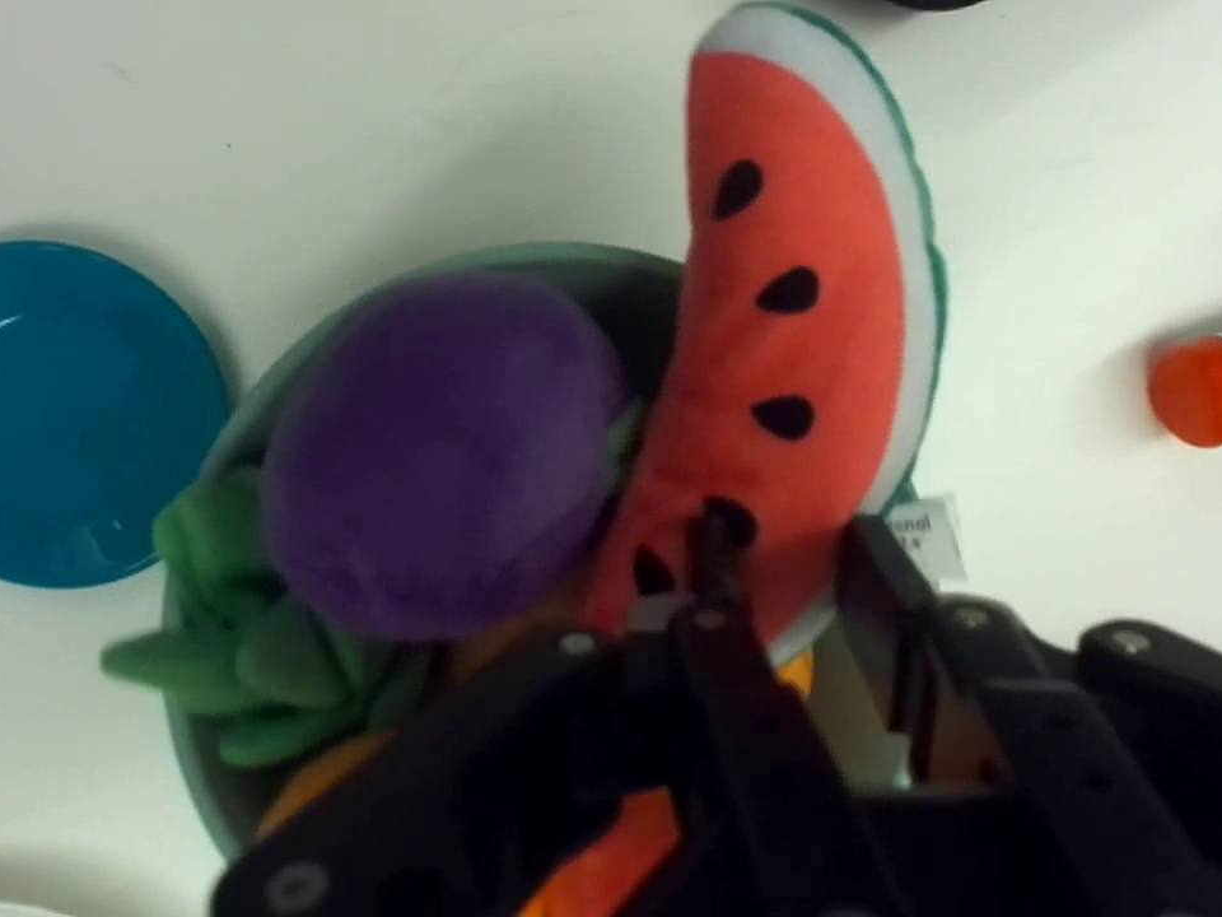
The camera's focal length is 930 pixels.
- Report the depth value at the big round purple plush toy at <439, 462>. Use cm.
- It's 15.3 centimetres away.
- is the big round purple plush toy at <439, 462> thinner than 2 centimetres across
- No.
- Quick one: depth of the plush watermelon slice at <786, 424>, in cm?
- 15.1 centimetres from the camera.
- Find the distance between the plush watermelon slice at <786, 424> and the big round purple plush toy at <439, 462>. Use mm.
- Approximately 57 millimetres.
